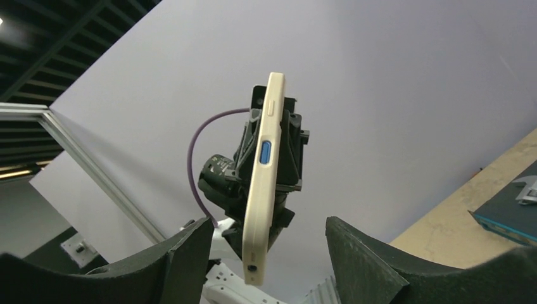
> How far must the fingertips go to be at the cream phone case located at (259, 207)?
13 mm.
